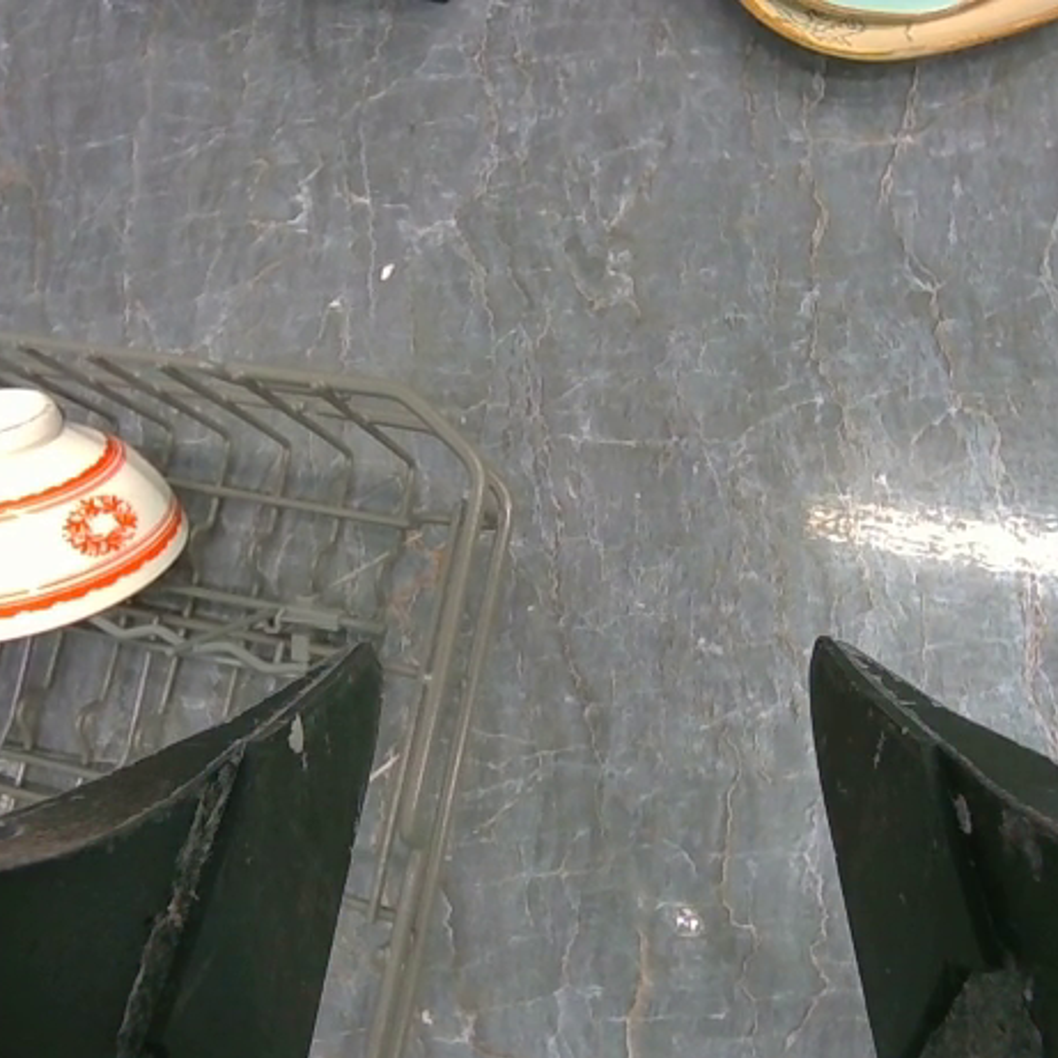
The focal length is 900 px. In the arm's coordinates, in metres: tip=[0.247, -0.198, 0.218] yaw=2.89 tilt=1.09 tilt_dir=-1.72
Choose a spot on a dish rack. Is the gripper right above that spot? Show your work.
Dish rack: pixel (347, 515)
Where the gripper would land: (703, 708)
Gap right in the picture ≈ -0.146 m
Gap up in the picture ≈ 0.081 m
Picture right, in the arm's axes = (cos(yaw), sin(yaw)) = (cos(2.89), sin(2.89)) = (-0.969, 0.249)
Picture up, in the arm's axes = (-sin(yaw), cos(yaw)) = (-0.249, -0.969)
Move = gap right × picture right + gap up × picture up = -0.146 × (-0.969, 0.249) + 0.081 × (-0.249, -0.969) = (0.121, -0.115) m
New position = tip + move = (0.247, -0.198) + (0.121, -0.115) = (0.368, -0.313) m
Distance to move = √(0.121² + (-0.115)²) = 0.167 m
Lined up (within 0.02 m)? 0.167 ≥ 0.02, so no
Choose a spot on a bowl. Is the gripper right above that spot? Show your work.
Bowl: pixel (17, 522)
Where the gripper would land: (703, 708)
Gap right in the picture ≈ -0.219 m
Gap up in the picture ≈ 0.060 m
Picture right, in the arm's axes = (cos(yaw), sin(yaw)) = (cos(2.89), sin(2.89)) = (-0.969, 0.249)
Picture up, in the arm's axes = (-sin(yaw), cos(yaw)) = (-0.249, -0.969)
Move = gap right × picture right + gap up × picture up = -0.219 × (-0.969, 0.249) + 0.060 × (-0.249, -0.969) = (0.197, -0.113) m
New position = tip + move = (0.247, -0.198) + (0.197, -0.113) = (0.444, -0.311) m
Distance to move = √(0.197² + (-0.113)²) = 0.227 m
Lined up (within 0.02 m)? 0.227 ≥ 0.02, so no
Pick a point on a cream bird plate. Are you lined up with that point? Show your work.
Cream bird plate: pixel (843, 35)
Where the gripper would land: (703, 708)
Gap right in the picture ≈ 0.068 m
Gap up in the picture ≈ 0.271 m
Picture right, in the arm's axes = (cos(yaw), sin(yaw)) = (cos(2.89), sin(2.89)) = (-0.969, 0.249)
Picture up, in the arm's axes = (-sin(yaw), cos(yaw)) = (-0.249, -0.969)
Move = gap right × picture right + gap up × picture up = 0.068 × (-0.969, 0.249) + 0.271 × (-0.249, -0.969) = (-0.133, -0.246) m
New position = tip + move = (0.247, -0.198) + (-0.133, -0.246) = (0.114, -0.444) m
Distance to move = √((-0.133)² + (-0.246)²) = 0.280 m
Lined up (within 0.02 m)? 0.280 ≥ 0.02, so no
